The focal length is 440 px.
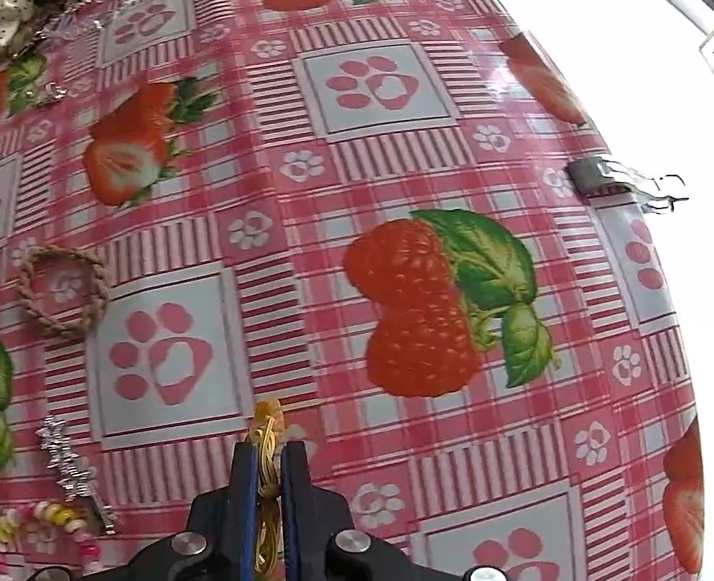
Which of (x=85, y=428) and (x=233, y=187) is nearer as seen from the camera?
(x=85, y=428)

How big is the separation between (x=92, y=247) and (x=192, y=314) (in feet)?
0.228

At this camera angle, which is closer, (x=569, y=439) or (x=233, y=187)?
(x=569, y=439)

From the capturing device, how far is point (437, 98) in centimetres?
21.9

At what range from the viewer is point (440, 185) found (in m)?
0.201

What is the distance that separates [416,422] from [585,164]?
6.35 inches

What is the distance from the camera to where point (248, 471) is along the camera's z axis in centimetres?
9.1

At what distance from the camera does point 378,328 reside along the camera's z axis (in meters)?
0.177

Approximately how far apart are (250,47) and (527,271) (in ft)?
0.645

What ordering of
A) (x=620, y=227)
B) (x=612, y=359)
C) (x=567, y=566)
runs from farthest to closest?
(x=620, y=227) > (x=612, y=359) > (x=567, y=566)

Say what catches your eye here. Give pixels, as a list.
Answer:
- yellow cord bracelet [268, 445]

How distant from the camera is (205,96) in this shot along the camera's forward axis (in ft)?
0.720

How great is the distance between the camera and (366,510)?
6.04 inches

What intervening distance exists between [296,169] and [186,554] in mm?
173

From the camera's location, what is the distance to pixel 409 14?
0.246m

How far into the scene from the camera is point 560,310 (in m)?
0.183

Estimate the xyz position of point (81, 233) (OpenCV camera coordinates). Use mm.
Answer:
(-138, -33, 193)

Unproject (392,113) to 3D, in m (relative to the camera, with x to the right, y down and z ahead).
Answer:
(0.021, -0.090, 0.214)
